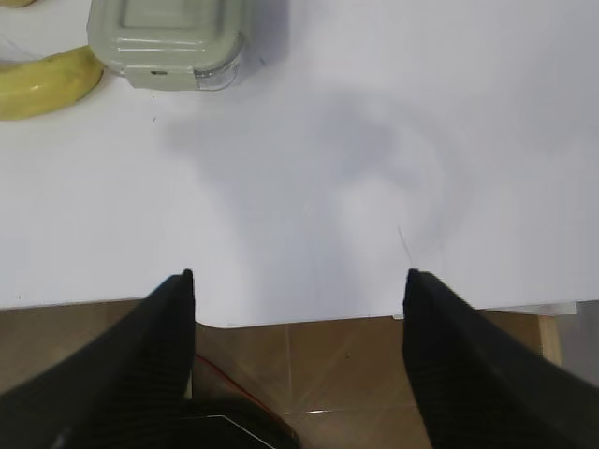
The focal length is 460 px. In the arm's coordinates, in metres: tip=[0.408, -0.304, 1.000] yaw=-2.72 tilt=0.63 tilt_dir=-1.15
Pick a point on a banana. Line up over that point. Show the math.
Banana: pixel (47, 79)
Where the gripper would land: (293, 302)
Error right in the picture: about -0.168 m
Error up in the picture: about 0.153 m
Picture right, in the arm's axes = (cos(yaw), sin(yaw)) = (cos(-2.72), sin(-2.72)) = (-0.912, -0.409)
Picture up, in the arm's axes = (-sin(yaw), cos(yaw)) = (0.409, -0.912)
Move = error right * picture right + error up * picture up = -0.168 * (-0.912, -0.409) + 0.153 * (0.409, -0.912) = (0.216, -0.071) m
Goal = tip + move = (0.408, -0.304) + (0.216, -0.071) = (0.624, -0.375) m
Length of the move = sqrt(0.216^2 + (-0.071)^2) = 0.227 m
Lined up to begin with (within 0.02 m)? 0.227 >= 0.02, so no
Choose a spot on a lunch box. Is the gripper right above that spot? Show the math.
Lunch box: pixel (169, 38)
Where the gripper would land: (293, 302)
Error right in the picture: about -0.077 m
Error up in the picture: about 0.166 m
Picture right, in the arm's axes = (cos(yaw), sin(yaw)) = (cos(-2.72), sin(-2.72)) = (-0.912, -0.409)
Picture up, in the arm's axes = (-sin(yaw), cos(yaw)) = (0.409, -0.912)
Move = error right * picture right + error up * picture up = -0.077 * (-0.912, -0.409) + 0.166 * (0.409, -0.912) = (0.138, -0.120) m
Goal = tip + move = (0.408, -0.304) + (0.138, -0.120) = (0.546, -0.424) m
Length of the move = sqrt(0.138^2 + (-0.120)^2) = 0.183 m
Lined up (within 0.02 m)? 0.183 >= 0.02, so no
